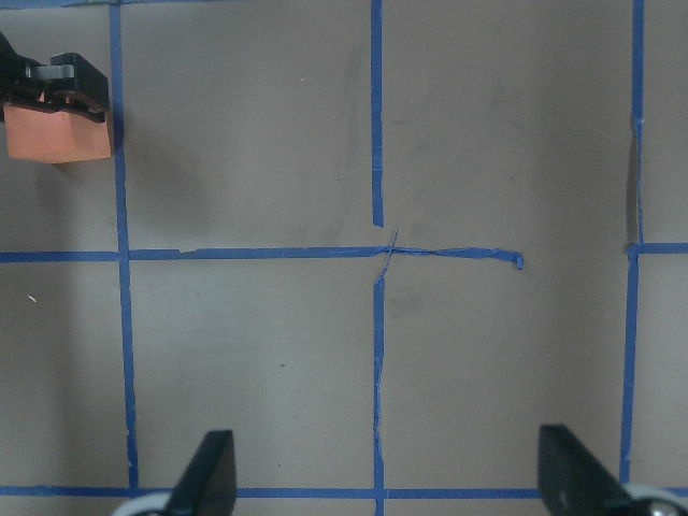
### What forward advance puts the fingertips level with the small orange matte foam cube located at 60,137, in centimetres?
approx. 26.4 cm

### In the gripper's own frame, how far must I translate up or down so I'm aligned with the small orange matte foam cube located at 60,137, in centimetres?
up: 13.2 cm

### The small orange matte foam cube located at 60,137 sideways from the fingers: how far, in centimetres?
left: 25.1 cm

